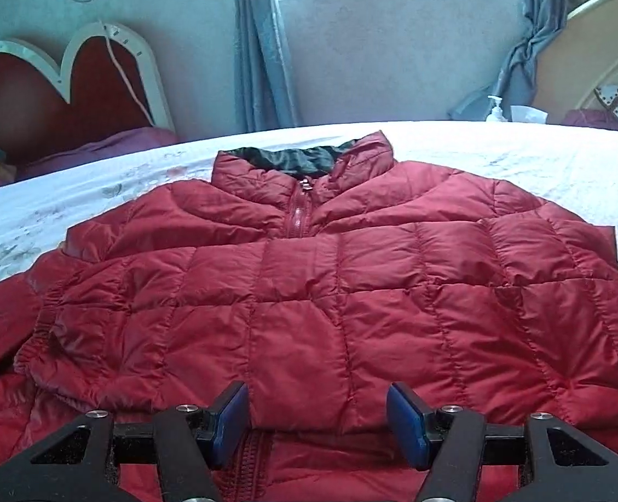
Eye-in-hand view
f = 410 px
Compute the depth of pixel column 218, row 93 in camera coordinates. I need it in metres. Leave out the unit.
1.347
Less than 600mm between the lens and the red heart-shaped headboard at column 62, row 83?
No
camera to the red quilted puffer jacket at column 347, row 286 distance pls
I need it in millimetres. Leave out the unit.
255
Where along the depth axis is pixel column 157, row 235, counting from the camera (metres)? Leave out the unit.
0.344
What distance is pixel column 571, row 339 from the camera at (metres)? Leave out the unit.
0.203
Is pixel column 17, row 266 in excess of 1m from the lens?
No
